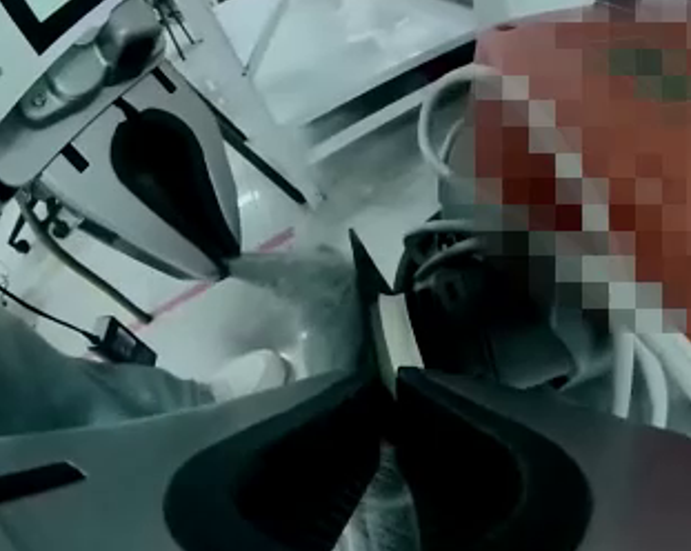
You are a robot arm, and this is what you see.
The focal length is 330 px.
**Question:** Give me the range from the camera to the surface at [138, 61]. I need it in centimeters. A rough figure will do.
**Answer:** 12 centimeters

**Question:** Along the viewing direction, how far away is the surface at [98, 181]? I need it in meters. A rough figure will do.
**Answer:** 0.13 meters

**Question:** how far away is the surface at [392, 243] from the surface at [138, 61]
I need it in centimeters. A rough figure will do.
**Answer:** 53 centimeters

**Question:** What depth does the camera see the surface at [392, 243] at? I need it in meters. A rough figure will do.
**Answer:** 0.62 meters

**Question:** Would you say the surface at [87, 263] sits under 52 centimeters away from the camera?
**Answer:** no

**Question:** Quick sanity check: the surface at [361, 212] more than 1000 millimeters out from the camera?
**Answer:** no

